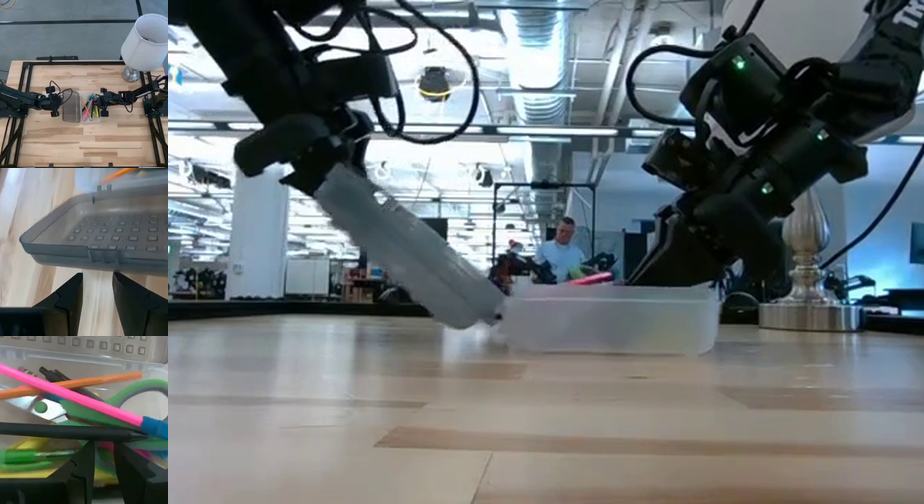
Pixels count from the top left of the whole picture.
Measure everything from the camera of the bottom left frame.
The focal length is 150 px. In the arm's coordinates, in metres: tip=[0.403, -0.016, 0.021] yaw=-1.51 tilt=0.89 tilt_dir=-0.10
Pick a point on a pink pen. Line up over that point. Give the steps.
Pink pen: at (66, 394)
Spot straight below the gripper: (104, 447)
Gap right in the picture ~ -0.031 m
Gap up in the picture ~ 0.034 m
Picture right, in the arm's axes = (cos(yaw), sin(yaw)) = (cos(-1.51), sin(-1.51)) = (0.061, -0.998)
Picture up, in the arm's axes = (-sin(yaw), cos(yaw)) = (0.998, 0.061)
Move = gap right * picture right + gap up * picture up = -0.031 * (0.061, -0.998) + 0.034 * (0.998, 0.061) = (0.032, 0.033) m
New position = tip + move = (0.403, -0.016) + (0.032, 0.033) = (0.435, 0.017) m
Length of the move = sqrt(0.032**2 + 0.033**2) = 0.046 m
Lined up already (within 0.02 m)? 0.046 >= 0.02, so no
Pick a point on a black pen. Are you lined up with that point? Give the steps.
Black pen: at (52, 429)
Spot straight below the gripper: (104, 447)
Gap right in the picture ~ -0.038 m
Gap up in the picture ~ 0.010 m
Picture right, in the arm's axes = (cos(yaw), sin(yaw)) = (cos(-1.51), sin(-1.51)) = (0.061, -0.998)
Picture up, in the arm's axes = (-sin(yaw), cos(yaw)) = (0.998, 0.061)
Move = gap right * picture right + gap up * picture up = -0.038 * (0.061, -0.998) + 0.010 * (0.998, 0.061) = (0.008, 0.039) m
New position = tip + move = (0.403, -0.016) + (0.008, 0.039) = (0.411, 0.023) m
Length of the move = sqrt(0.008**2 + 0.039**2) = 0.040 m
Lined up (within 0.02 m)? 0.040 >= 0.02, so no
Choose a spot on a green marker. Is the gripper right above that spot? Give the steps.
Green marker: at (15, 458)
Spot straight below the gripper: (104, 447)
Gap right in the picture ~ -0.063 m
Gap up in the picture ~ -0.006 m
Picture right, in the arm's axes = (cos(yaw), sin(yaw)) = (cos(-1.51), sin(-1.51)) = (0.061, -0.998)
Picture up, in the arm's axes = (-sin(yaw), cos(yaw)) = (0.998, 0.061)
Move = gap right * picture right + gap up * picture up = -0.063 * (0.061, -0.998) + (-0.006) * (0.998, 0.061) = (-0.010, 0.063) m
New position = tip + move = (0.403, -0.016) + (-0.010, 0.063) = (0.393, 0.047) m
Length of the move = sqrt((-0.010)**2 + 0.063**2) = 0.064 m
Lined up (within 0.02 m)? 0.064 >= 0.02, so no
